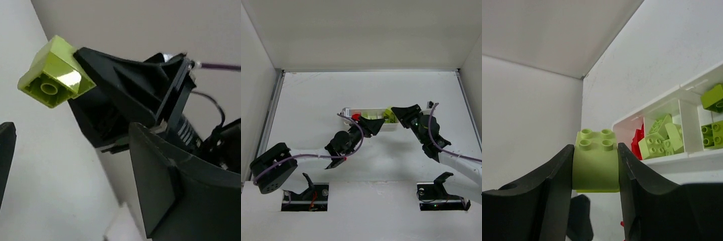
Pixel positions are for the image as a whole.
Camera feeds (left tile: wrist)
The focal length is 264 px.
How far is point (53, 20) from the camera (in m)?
0.788
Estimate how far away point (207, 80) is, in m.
0.644
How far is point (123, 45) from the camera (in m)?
0.712
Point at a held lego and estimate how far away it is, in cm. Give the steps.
Pixel: (55, 72)
Endpoints: (39, 102), (75, 58)
Size in the image = √((75 − 39)² + (102 − 58)²) = 57 px
Actual size ≈ 4.3 cm
Depth = focal length × actual size ÷ size in the image = 264 × 4.3 ÷ 57 = 19.9 cm
